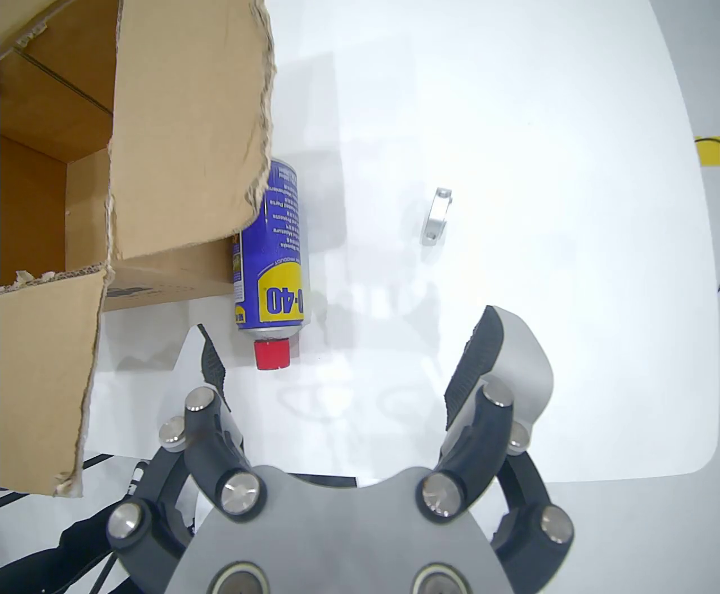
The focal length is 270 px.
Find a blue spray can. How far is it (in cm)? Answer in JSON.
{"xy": [270, 265], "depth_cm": 24.5}
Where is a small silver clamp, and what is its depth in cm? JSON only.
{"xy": [435, 217], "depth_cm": 23.2}
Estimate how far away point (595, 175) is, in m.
0.250
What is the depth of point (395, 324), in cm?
27.9
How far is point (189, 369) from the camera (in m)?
0.095
